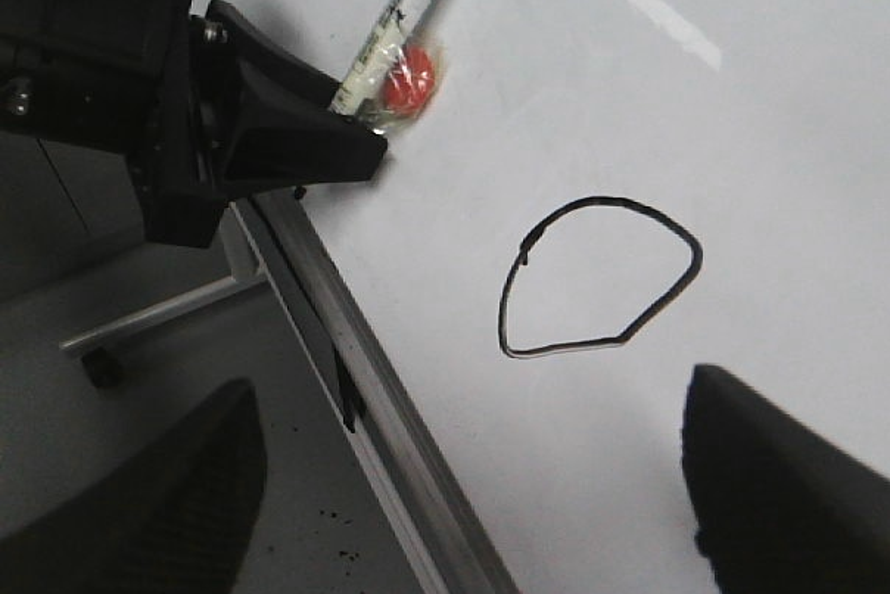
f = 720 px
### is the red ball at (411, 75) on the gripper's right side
no

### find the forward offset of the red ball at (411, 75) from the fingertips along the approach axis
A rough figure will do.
about 0.20 meters

